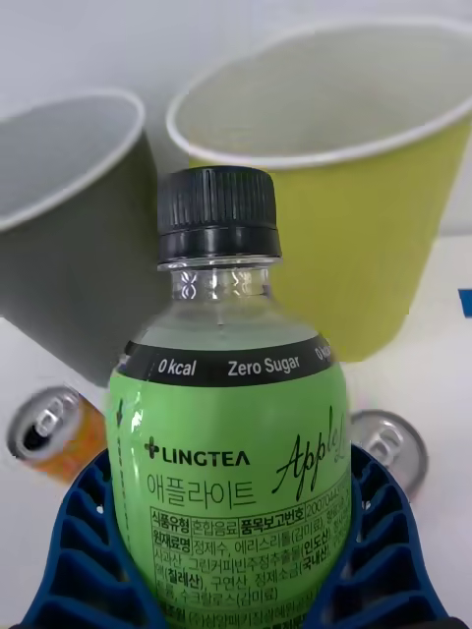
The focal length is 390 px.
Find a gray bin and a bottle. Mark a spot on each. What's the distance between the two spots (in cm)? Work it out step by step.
Gray bin: at (68, 256), depth ≈ 26.8 cm
Bottle: at (231, 432), depth ≈ 7.6 cm
Difference across the image ≈ 13.2 cm
Depth difference = 26.8 − 7.6 = 19.2 cm
Straight-line distance = √(difference across the image² + depth difference²) = √(13.2² + 19.2²) = 23.3 cm
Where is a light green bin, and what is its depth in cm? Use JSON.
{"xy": [392, 225], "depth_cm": 23.6}
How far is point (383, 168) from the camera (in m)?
0.193
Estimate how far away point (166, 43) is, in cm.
33.3
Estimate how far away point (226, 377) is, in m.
0.079
